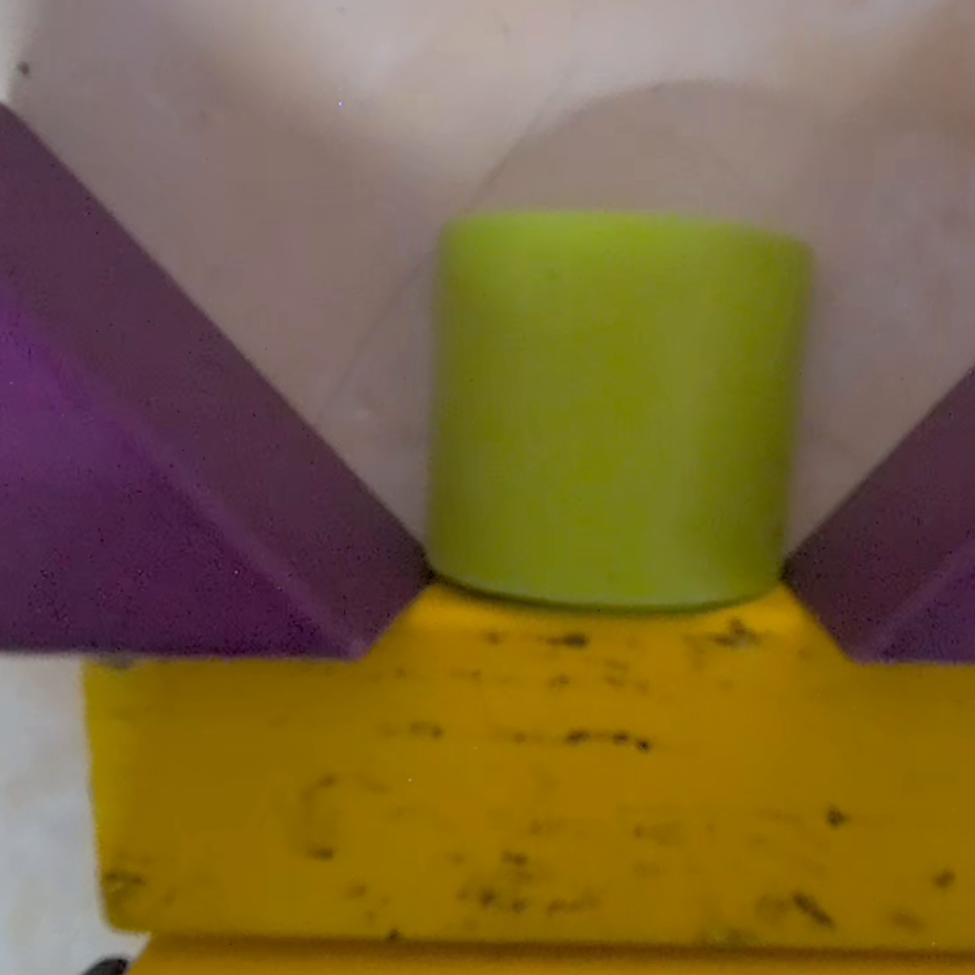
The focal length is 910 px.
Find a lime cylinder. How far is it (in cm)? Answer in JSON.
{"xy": [619, 327], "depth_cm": 7.1}
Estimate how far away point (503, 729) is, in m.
0.08
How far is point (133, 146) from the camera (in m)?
0.09
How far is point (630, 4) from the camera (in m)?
0.09
